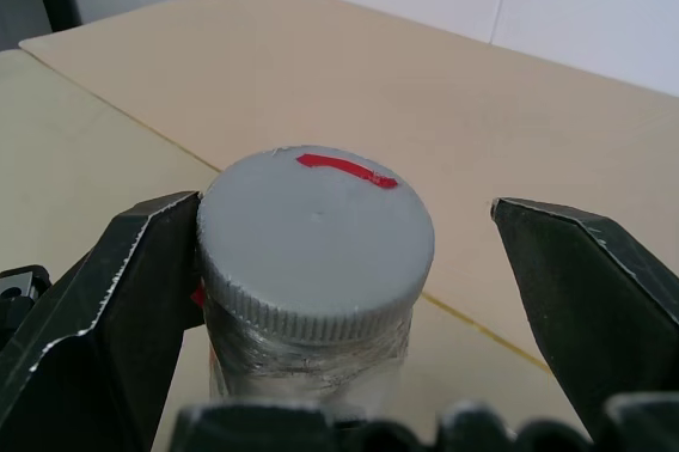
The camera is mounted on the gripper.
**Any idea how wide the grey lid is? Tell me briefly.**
The width across the grey lid works out to 42 mm.

